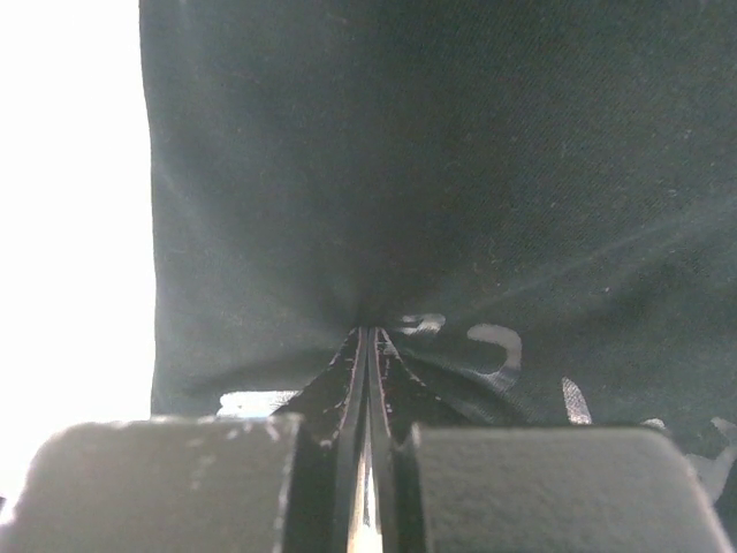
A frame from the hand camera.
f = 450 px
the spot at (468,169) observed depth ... 11.8 cm
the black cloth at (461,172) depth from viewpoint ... 11.8 cm
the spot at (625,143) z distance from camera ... 11.3 cm
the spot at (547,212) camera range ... 12.2 cm
